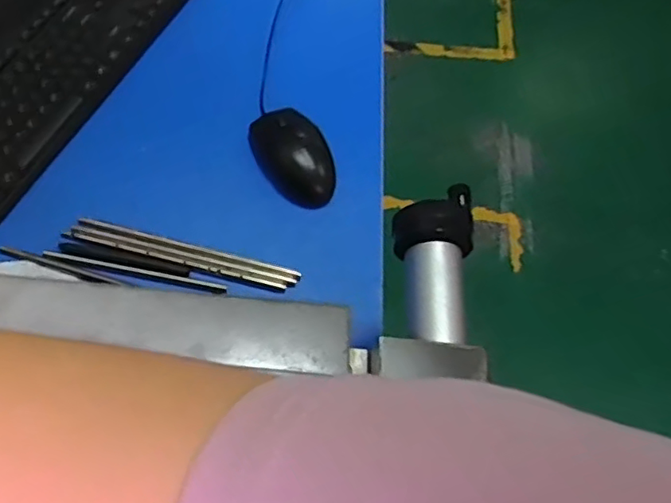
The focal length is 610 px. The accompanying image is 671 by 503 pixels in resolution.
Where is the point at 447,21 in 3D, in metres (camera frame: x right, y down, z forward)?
(0.248, -0.545, 1.571)

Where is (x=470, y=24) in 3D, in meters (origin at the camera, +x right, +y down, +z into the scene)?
(0.293, -0.522, 1.537)

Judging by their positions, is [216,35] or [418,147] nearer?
[216,35]

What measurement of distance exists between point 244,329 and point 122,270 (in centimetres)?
26.1

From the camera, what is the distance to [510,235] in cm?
130.0

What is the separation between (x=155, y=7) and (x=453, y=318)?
0.479 metres

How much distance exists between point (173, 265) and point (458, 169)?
1.002m

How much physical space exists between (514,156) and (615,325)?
396 mm

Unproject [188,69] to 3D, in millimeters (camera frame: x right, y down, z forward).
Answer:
(-159, -192, 642)

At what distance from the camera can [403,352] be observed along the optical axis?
1.189 feet

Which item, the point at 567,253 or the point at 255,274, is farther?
the point at 567,253

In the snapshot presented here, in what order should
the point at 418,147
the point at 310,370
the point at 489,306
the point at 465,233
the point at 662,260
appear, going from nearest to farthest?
the point at 310,370, the point at 465,233, the point at 662,260, the point at 489,306, the point at 418,147

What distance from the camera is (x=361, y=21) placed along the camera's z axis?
69.9 centimetres

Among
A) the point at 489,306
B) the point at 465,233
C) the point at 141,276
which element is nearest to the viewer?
the point at 465,233

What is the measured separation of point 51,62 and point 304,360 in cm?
47.4

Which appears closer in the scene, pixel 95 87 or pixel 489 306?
pixel 95 87

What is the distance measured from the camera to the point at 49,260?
1.714ft

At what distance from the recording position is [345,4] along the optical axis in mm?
695

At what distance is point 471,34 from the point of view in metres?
1.533

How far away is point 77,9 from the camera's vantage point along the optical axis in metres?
0.633

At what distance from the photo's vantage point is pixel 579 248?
4.341 ft

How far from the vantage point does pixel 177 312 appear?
317 millimetres

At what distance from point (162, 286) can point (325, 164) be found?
7.50 inches
